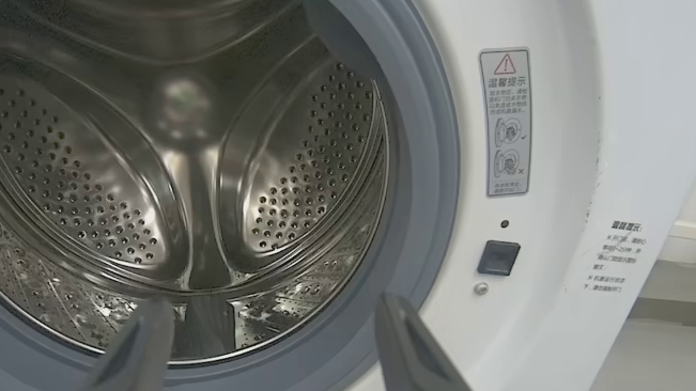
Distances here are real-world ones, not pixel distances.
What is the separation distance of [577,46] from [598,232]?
0.109 m

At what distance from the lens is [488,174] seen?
306 mm

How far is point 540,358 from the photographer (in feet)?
1.133

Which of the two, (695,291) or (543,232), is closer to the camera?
(543,232)

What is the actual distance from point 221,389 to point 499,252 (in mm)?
202

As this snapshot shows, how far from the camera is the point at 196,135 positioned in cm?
58.8

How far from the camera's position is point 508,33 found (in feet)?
0.905

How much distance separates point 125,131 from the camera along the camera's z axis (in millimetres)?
554

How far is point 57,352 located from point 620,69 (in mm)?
380

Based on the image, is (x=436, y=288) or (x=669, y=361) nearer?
(x=436, y=288)

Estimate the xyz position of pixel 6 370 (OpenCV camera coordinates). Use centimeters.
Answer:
(-20.5, 10.6, 28.5)

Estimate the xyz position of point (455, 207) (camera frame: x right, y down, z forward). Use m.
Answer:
(0.061, 0.008, 0.313)

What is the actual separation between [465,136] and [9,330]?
31.2 centimetres

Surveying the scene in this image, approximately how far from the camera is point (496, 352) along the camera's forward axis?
0.352m

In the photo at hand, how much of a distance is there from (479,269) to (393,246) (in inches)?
2.16

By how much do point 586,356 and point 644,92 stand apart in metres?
0.170

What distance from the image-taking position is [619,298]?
0.344 meters

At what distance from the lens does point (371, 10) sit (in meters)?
0.251

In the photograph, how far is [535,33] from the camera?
0.912ft

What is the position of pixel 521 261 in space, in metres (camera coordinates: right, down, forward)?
(0.104, 0.041, 0.333)

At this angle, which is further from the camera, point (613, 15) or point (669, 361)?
point (669, 361)
